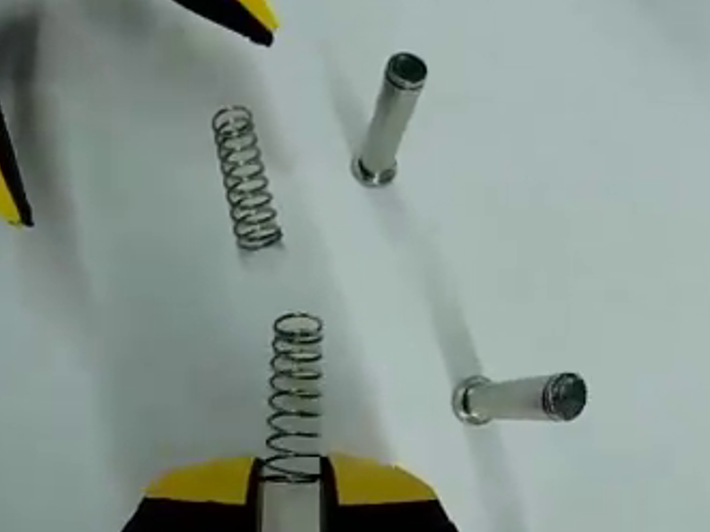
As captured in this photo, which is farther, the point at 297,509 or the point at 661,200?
the point at 661,200

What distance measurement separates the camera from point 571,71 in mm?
213

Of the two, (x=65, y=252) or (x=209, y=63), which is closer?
(x=65, y=252)

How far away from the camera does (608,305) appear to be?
0.564 ft

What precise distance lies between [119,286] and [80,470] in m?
0.069

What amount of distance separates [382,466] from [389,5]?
21.0 cm

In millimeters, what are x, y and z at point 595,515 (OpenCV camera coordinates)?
(101, 98, 144)

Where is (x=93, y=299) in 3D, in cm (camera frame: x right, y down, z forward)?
(-9.3, 1.2, 14.3)

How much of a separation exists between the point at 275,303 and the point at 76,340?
0.242ft

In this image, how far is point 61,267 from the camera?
14.5 cm

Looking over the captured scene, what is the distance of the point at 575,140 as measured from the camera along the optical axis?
0.645 feet

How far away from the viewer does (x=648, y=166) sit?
0.202 metres

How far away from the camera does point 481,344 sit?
15.9 cm

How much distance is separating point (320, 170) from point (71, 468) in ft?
0.473

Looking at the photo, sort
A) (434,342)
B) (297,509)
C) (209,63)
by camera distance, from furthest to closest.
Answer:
(209,63) → (434,342) → (297,509)

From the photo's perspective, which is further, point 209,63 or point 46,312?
point 209,63

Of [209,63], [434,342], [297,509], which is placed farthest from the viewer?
[209,63]

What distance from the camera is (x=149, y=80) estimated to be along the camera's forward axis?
0.175 m

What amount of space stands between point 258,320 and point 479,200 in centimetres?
9.7

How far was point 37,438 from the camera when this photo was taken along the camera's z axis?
12.4 centimetres

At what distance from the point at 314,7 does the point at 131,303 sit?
0.164m

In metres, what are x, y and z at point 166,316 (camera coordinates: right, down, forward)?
(-0.064, 0.018, 0.146)

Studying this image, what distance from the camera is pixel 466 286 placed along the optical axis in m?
0.165
